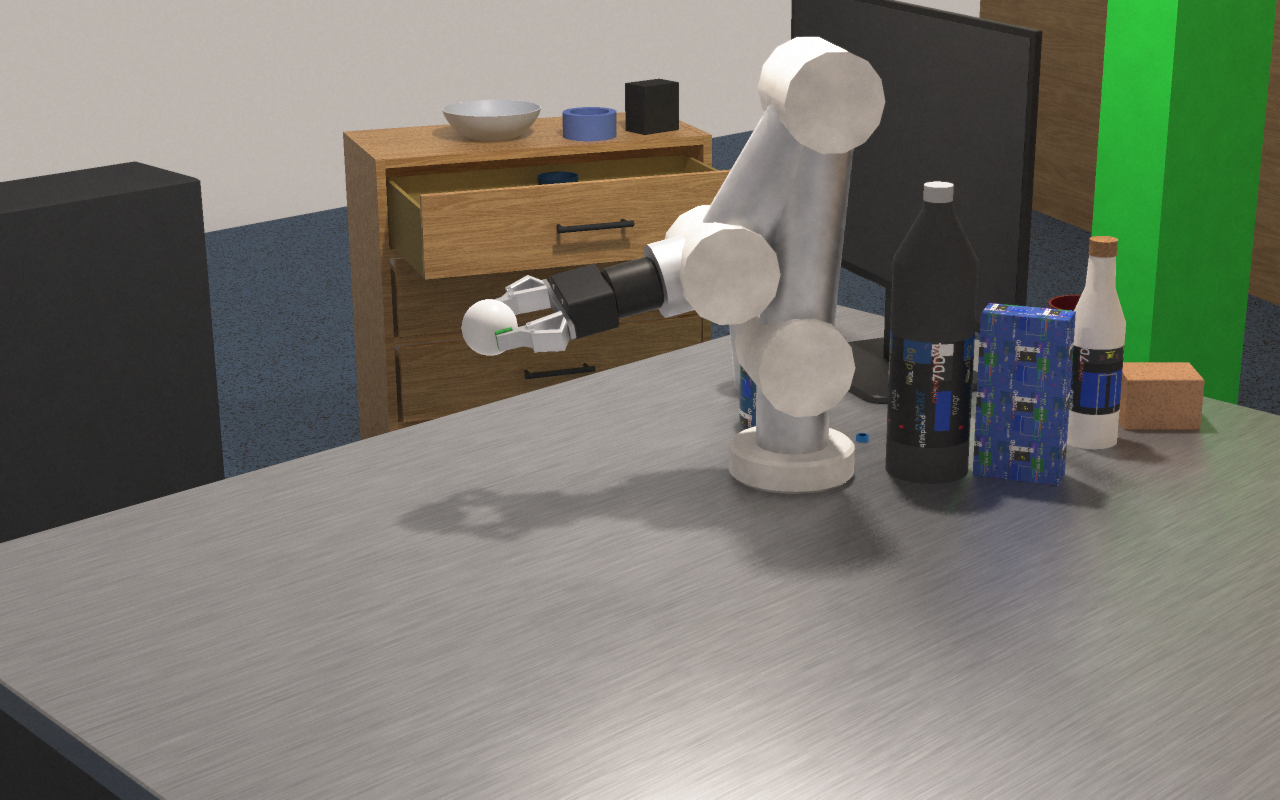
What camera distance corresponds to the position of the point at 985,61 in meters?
2.06

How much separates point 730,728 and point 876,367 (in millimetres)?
939

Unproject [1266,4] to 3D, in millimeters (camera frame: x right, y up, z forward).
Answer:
(1091, 689, 3287)

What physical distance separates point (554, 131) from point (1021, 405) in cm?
189.5

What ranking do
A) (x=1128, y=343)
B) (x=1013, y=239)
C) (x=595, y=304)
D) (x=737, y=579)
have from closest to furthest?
(x=737, y=579) < (x=595, y=304) < (x=1013, y=239) < (x=1128, y=343)

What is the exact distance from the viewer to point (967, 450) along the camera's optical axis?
200.4cm

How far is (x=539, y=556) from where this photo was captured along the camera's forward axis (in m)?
1.81

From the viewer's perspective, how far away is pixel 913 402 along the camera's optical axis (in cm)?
196.7

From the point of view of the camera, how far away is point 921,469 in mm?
1986

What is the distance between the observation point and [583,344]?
3673 millimetres

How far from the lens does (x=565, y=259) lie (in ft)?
11.01

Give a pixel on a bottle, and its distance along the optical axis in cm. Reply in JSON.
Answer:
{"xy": [1097, 352], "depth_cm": 205.2}

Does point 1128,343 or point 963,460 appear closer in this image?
point 963,460

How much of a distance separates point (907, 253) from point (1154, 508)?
36.1 centimetres

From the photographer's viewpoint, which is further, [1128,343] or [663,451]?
[1128,343]

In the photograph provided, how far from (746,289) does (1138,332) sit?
1569mm

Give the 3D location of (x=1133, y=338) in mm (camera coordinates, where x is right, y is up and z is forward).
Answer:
(863, 108, 3298)

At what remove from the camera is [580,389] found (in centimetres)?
230.3
